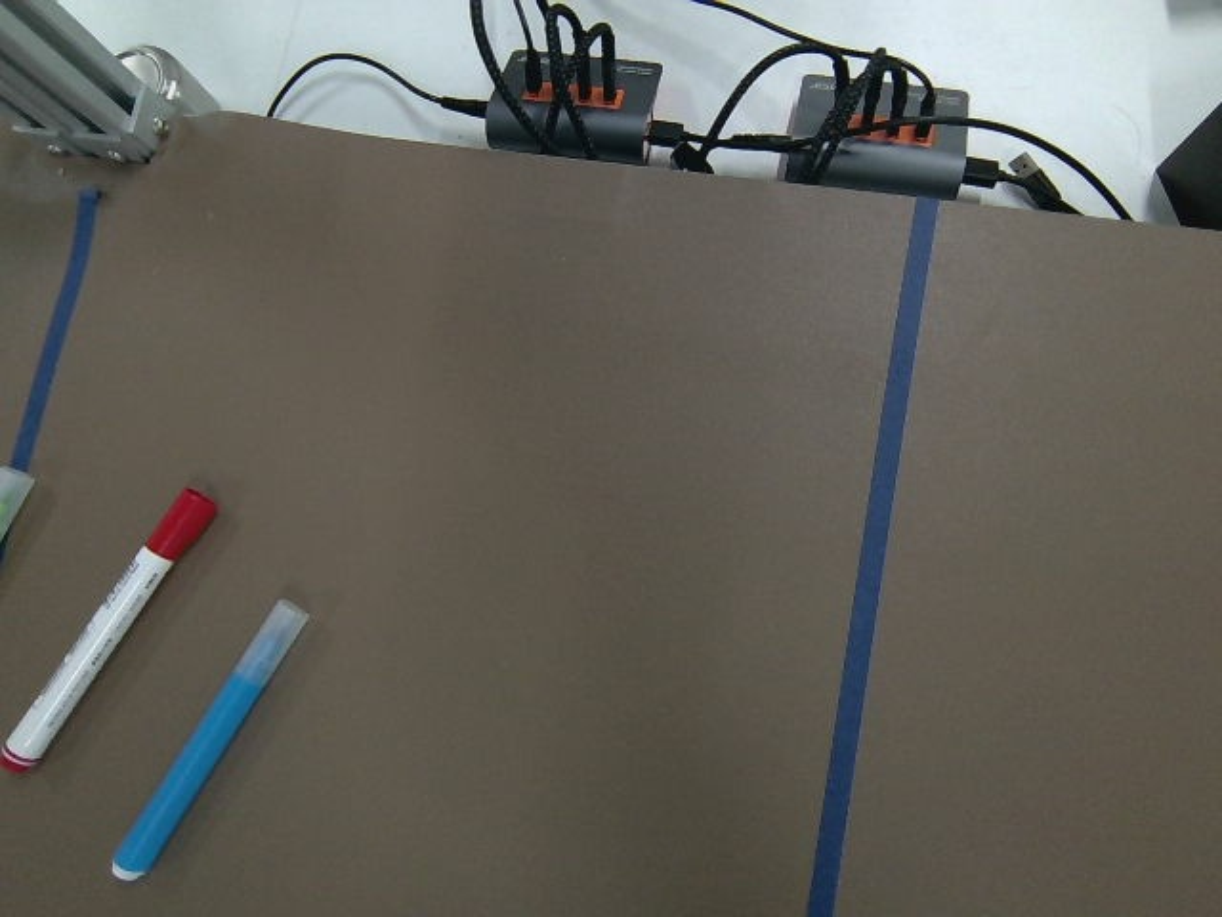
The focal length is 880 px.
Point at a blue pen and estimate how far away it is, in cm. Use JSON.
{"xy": [218, 726], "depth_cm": 38.1}
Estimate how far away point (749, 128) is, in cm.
52.4
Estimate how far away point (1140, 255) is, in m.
0.381
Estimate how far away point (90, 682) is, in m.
0.401
